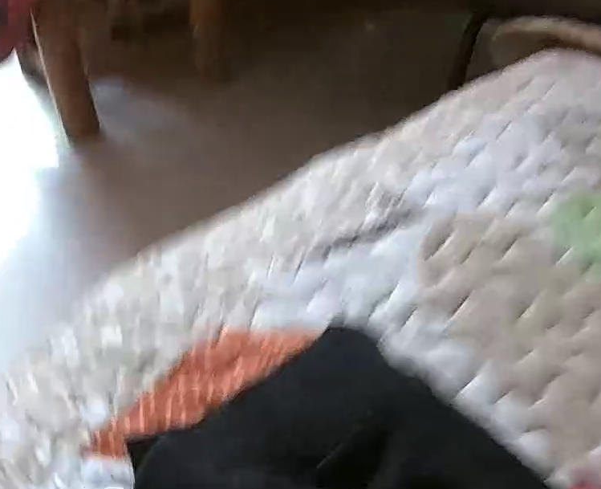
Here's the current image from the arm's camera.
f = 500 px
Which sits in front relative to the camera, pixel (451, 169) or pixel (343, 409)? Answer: Pixel (343, 409)
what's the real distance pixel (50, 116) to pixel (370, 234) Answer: 787mm
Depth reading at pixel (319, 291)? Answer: 188mm
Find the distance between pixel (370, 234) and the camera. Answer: 207mm
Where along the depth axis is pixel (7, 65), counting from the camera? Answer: 921mm
